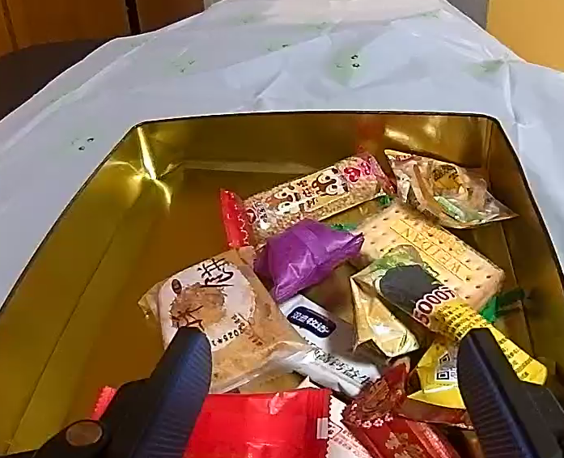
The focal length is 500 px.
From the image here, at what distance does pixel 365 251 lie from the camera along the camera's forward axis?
0.908 feet

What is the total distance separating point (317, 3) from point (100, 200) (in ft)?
1.840

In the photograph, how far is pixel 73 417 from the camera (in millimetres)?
238

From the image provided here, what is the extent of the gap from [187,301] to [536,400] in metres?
0.201

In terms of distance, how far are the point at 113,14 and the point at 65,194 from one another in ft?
2.962

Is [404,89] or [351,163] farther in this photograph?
[404,89]

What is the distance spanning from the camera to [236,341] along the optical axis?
0.790 feet

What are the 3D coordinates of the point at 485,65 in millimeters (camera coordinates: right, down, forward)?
(218, -177, 486)

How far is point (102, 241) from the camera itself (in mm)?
330

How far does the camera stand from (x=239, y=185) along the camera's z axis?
0.374 meters

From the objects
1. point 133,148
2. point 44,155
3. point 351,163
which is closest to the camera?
point 351,163

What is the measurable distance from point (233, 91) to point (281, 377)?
1.097 ft

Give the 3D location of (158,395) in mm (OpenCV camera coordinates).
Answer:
(-26, 34, 95)

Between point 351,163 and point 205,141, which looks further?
point 205,141

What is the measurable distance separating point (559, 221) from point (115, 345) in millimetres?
300

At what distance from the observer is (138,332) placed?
0.922 feet

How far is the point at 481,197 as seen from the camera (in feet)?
0.943

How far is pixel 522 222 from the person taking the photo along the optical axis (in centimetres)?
26.3

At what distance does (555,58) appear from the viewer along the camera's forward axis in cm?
89.2

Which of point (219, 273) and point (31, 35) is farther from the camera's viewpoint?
point (31, 35)

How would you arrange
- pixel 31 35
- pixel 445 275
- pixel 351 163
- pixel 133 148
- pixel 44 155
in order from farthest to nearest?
1. pixel 31 35
2. pixel 44 155
3. pixel 133 148
4. pixel 351 163
5. pixel 445 275

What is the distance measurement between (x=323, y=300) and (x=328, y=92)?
0.844ft

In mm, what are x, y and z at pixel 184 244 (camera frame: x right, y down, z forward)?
(-67, 11, 334)
